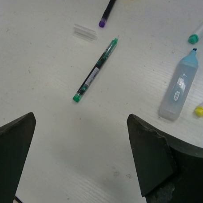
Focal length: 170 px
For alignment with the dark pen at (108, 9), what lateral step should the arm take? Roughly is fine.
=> 4 cm right
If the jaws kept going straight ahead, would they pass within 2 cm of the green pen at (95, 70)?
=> no
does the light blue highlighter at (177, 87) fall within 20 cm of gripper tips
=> yes
